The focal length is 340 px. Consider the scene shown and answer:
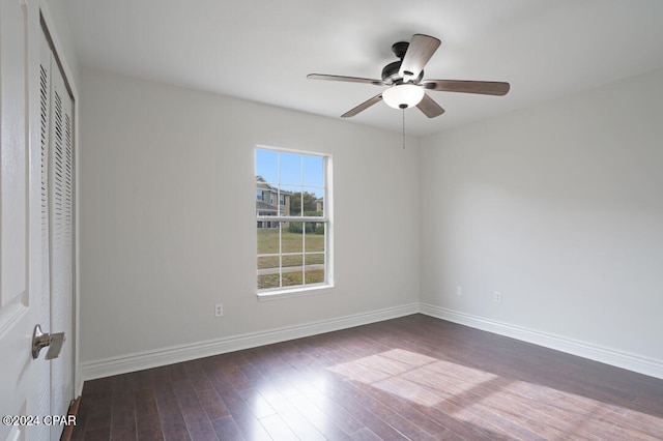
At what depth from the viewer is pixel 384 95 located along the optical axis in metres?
2.46

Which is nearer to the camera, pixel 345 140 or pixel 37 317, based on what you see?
pixel 37 317

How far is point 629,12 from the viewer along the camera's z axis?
6.93 feet

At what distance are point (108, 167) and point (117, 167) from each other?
7 centimetres

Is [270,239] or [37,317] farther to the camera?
[270,239]

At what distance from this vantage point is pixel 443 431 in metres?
2.11

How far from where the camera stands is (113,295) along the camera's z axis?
290 cm

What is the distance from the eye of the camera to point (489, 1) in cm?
202

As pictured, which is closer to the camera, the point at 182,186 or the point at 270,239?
the point at 182,186

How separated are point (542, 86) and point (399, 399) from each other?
9.90 feet

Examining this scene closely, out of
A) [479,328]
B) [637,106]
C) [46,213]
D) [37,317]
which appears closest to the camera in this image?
[37,317]

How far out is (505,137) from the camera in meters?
3.97

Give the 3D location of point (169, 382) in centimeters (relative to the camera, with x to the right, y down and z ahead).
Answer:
(-130, 130, 275)

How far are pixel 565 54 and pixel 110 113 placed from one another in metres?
3.67

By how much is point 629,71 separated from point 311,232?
3330mm

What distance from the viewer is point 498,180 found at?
159 inches

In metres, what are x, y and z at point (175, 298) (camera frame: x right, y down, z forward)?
(-1.44, 0.72, 3.17)

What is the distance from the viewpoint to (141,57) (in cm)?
266

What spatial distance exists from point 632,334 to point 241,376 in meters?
3.39

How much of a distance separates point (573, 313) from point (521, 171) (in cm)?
155

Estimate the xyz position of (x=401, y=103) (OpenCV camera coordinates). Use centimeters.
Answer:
(50, -84, 246)

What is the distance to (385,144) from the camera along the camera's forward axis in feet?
15.4

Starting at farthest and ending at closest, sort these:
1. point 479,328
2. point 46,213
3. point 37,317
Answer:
point 479,328
point 46,213
point 37,317
